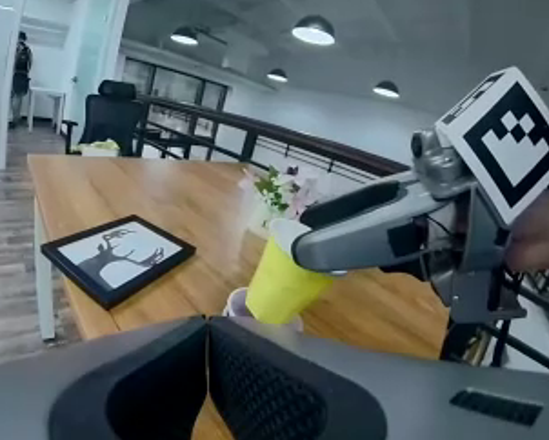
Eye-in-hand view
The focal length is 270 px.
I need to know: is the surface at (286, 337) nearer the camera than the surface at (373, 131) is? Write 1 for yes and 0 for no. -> 1
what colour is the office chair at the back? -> black
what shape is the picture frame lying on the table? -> rectangular
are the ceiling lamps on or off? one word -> On
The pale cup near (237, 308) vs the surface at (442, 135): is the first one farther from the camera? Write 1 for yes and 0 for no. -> 1
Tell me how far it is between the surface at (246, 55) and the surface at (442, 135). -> 6566 millimetres
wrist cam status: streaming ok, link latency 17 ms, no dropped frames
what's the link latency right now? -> 17 ms
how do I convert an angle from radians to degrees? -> Multiply the radians by 180 and divide by pi.
